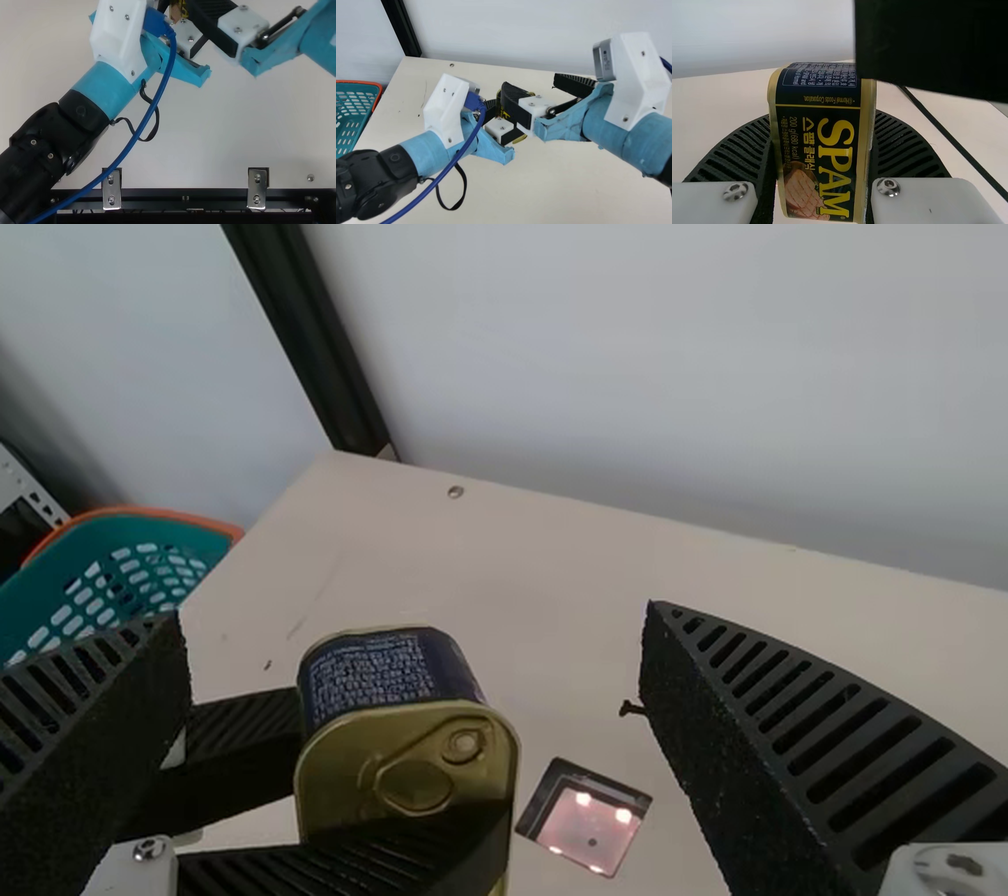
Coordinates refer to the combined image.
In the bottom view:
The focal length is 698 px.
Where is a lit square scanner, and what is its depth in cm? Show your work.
Pixel: (584, 817)
Edge pixels: (534, 790), (632, 840)
Span in pixels = √((632 − 534)² + (840 − 790)²) = 110 px
True span ≈ 6.1 cm
Depth = focal length × true span ÷ span in pixels = 698 × 6.1 ÷ 110 = 38.7 cm
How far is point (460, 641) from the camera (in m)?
0.486
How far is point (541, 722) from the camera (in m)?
0.429
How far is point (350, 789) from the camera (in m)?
0.174
